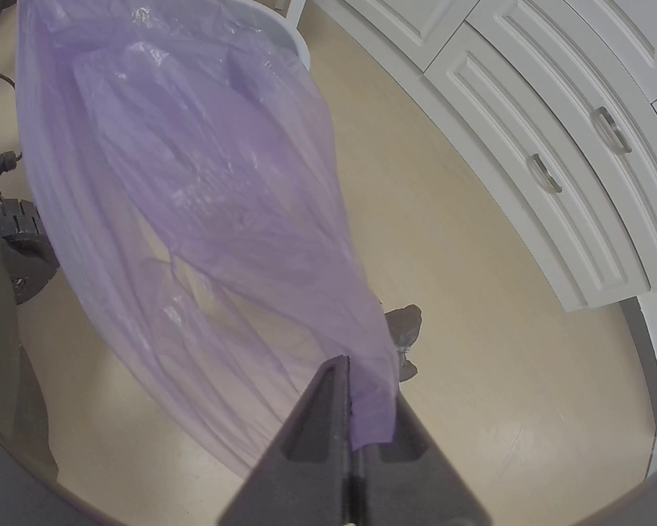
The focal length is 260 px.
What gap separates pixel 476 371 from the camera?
1.448 feet

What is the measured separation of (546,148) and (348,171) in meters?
0.457

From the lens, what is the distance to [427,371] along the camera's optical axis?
40.9 centimetres

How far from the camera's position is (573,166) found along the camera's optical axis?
408mm

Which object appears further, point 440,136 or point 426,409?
point 440,136

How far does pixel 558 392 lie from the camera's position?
51.1cm

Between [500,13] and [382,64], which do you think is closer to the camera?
[500,13]

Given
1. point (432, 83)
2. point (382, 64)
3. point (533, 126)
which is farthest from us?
point (382, 64)

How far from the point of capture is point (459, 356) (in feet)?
1.438

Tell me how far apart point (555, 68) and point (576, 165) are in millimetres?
212

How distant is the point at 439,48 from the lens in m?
0.485

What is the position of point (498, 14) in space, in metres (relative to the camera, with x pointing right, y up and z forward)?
(0.357, 0.512, 0.335)

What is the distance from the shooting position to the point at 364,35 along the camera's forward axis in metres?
0.615

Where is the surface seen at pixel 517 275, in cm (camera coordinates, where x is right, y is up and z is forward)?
(46.8, -4.3, 56.7)

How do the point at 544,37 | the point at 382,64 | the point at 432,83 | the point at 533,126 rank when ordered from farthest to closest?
1. the point at 382,64
2. the point at 432,83
3. the point at 533,126
4. the point at 544,37

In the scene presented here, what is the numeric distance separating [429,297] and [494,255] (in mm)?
245

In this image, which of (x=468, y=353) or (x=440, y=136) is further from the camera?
(x=440, y=136)

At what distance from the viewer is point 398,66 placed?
60.7cm

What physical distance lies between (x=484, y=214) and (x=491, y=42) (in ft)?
1.352

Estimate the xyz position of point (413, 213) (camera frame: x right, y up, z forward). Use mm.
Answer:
(169, 96, 500)

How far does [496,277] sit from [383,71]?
2.129 feet

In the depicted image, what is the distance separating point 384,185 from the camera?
49.6cm

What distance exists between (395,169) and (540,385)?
2.017 ft
